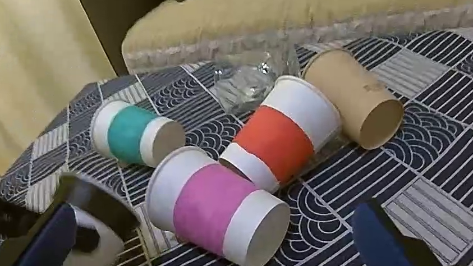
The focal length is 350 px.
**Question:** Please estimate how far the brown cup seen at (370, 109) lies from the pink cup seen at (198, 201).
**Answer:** The vector from the brown cup seen at (370, 109) to the pink cup seen at (198, 201) has a length of 151 mm.

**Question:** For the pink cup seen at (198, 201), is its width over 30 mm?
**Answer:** yes

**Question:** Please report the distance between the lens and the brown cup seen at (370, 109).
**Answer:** From the viewpoint of this photo, the brown cup seen at (370, 109) is 255 mm away.

